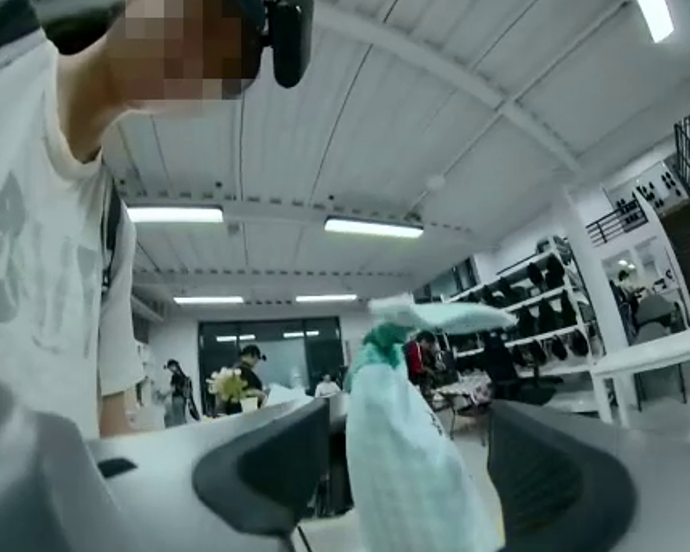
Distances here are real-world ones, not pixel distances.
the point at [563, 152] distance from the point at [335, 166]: 2.4 m
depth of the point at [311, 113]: 1.8 m
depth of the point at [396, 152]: 2.2 m
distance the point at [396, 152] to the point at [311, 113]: 0.9 m
